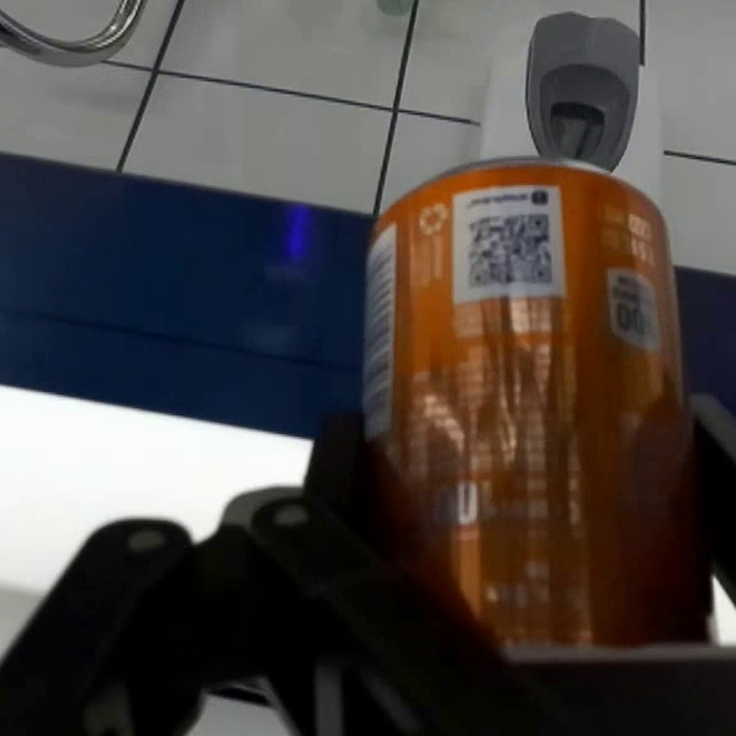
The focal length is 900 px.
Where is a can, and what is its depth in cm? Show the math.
Pixel: (525, 374)
Endpoints: (363, 401), (686, 401)
Span in the image = 686 - 363 = 323 px
True span ≈ 5.2 cm
Depth = focal length * true span / span in the image = 900 * 5.2 / 323 = 14.5 cm
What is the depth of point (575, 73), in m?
0.62
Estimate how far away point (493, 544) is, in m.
0.13
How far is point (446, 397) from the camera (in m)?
0.14
